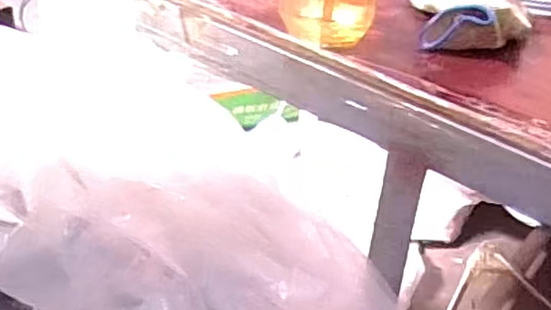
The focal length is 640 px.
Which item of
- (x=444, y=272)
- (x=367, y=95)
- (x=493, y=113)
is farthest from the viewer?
(x=444, y=272)

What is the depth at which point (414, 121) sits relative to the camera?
475 mm

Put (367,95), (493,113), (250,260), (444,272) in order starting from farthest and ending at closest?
(444,272) → (250,260) → (367,95) → (493,113)

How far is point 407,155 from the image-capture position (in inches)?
19.31

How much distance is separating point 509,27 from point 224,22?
0.793ft

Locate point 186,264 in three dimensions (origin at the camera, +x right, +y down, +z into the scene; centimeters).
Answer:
(-7.3, 9.1, 53.9)

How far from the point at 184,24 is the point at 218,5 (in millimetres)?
46

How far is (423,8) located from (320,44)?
0.431ft

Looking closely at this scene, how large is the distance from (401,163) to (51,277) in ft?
0.98

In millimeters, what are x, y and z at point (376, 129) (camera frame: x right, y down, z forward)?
(80, -20, 497)

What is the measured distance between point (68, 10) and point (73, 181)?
0.98 metres

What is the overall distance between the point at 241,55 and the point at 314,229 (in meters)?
0.17

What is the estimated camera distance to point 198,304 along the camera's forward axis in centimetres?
53.7

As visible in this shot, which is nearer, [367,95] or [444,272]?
[367,95]

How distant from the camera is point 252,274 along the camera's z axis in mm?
543

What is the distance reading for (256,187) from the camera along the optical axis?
0.55 m

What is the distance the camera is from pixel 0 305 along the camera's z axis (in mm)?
642

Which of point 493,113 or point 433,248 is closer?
point 493,113

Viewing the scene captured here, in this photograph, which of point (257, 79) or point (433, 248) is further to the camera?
point (433, 248)

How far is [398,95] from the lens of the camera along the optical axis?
477 mm

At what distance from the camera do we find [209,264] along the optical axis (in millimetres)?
542

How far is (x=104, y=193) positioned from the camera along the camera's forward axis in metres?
0.55

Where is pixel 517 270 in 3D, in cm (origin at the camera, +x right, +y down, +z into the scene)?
(44.6, 21.3, 114.1)
